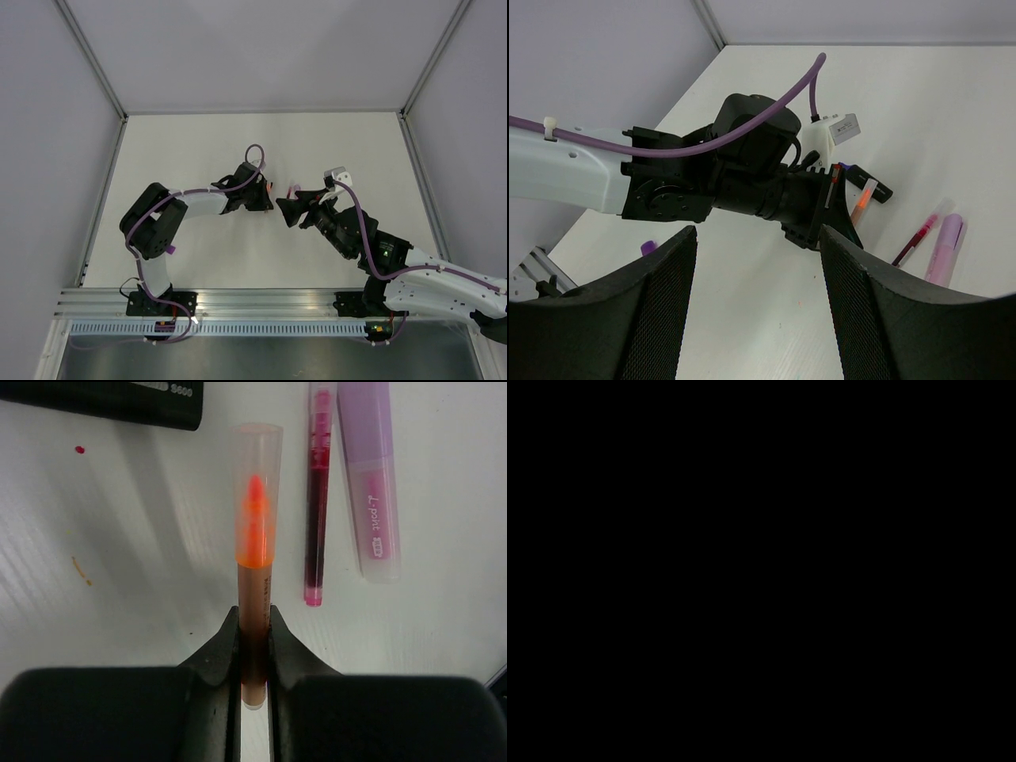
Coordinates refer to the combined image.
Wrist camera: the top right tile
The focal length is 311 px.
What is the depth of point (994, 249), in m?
0.358
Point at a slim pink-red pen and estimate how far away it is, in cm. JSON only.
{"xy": [917, 237], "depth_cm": 39.0}
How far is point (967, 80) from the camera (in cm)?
50.7
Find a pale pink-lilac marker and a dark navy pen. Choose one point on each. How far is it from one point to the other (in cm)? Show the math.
Pale pink-lilac marker: pixel (945, 250), depth ≈ 36.0 cm
Dark navy pen: pixel (881, 190), depth ≈ 43.9 cm
Difference across the image ≈ 8.3 cm
Depth difference = 43.9 - 36.0 = 7.9 cm
Total distance = sqrt(difference across the image^2 + depth difference^2) = sqrt(8.3^2 + 7.9^2) = 11.5 cm
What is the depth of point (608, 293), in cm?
7.2
